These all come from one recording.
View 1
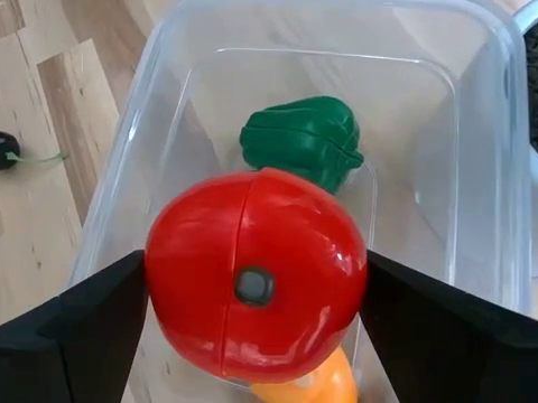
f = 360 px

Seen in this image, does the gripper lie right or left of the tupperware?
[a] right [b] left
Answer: [b] left
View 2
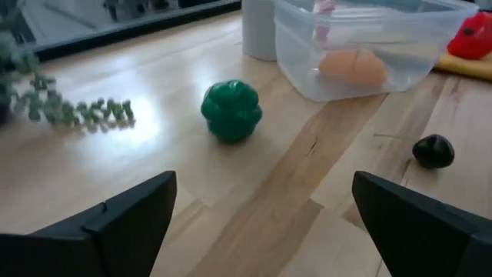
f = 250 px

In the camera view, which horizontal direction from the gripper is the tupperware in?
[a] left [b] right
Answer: [b] right
